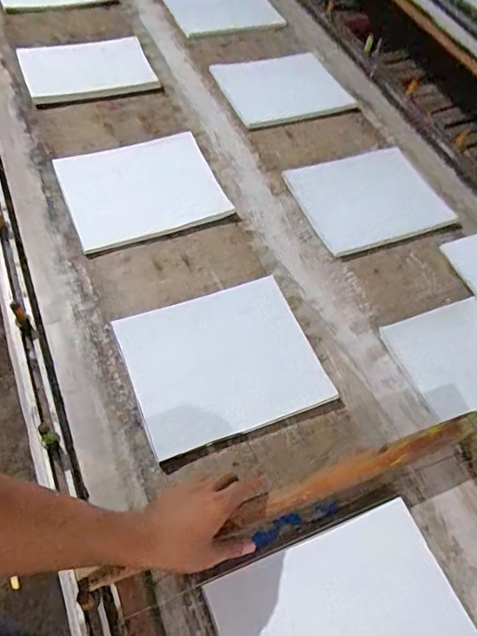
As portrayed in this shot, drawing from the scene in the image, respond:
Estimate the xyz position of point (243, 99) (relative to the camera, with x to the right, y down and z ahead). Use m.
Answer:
(0.011, -0.459, 1.067)

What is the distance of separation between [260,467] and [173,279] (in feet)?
1.08

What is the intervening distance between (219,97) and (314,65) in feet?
0.74

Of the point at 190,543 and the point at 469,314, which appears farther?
the point at 469,314

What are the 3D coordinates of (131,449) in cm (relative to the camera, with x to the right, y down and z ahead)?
(-14.0, 17.2, 67.0)

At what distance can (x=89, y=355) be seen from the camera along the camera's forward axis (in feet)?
2.42

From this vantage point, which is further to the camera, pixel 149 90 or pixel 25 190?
pixel 149 90

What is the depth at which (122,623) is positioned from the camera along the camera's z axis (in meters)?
0.53

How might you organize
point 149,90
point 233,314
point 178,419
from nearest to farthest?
1. point 178,419
2. point 233,314
3. point 149,90

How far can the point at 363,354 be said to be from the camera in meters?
0.78

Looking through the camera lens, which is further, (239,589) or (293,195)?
(293,195)

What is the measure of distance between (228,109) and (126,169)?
290 millimetres

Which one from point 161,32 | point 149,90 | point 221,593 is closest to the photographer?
point 221,593

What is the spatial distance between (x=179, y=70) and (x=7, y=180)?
459 mm

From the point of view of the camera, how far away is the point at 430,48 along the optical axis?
108.5 centimetres

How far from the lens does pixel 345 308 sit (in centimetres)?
81.9

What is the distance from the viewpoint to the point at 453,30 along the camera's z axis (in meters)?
1.19

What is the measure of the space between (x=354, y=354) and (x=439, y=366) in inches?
4.91

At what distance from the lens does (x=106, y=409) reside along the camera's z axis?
699 millimetres

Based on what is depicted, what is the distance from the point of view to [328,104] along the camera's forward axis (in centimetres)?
110.6

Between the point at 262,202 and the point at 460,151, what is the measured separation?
41.8cm

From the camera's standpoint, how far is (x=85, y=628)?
53.5 cm

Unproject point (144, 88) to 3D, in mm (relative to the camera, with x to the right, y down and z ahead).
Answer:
(-194, -476, 1054)
